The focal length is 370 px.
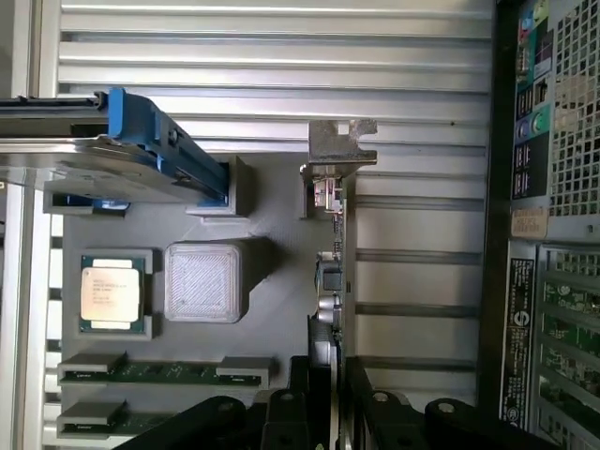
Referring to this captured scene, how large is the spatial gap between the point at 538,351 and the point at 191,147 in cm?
23.8

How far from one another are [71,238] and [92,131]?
0.616ft

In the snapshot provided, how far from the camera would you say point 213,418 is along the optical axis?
0.305ft

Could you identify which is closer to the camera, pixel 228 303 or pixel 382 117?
pixel 228 303

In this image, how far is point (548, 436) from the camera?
218 mm

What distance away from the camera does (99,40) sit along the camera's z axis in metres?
0.277

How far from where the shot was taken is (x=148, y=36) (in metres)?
0.274

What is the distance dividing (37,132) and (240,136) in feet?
0.536

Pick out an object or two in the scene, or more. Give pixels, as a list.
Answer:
- gpu (336,272)

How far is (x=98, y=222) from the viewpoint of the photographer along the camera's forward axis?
10.51 inches

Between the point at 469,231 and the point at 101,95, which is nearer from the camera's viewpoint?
the point at 101,95

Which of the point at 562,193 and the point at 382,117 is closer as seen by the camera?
the point at 562,193

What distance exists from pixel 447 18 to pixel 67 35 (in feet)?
0.932

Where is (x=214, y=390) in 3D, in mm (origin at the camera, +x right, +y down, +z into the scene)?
(-56, 106, 242)

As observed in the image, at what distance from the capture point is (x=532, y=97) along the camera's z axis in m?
0.221

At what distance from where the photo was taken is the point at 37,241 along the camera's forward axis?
276 millimetres

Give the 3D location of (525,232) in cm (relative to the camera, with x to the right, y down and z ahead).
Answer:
(13.6, 0.2, 21.9)

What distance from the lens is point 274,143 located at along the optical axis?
0.268 m
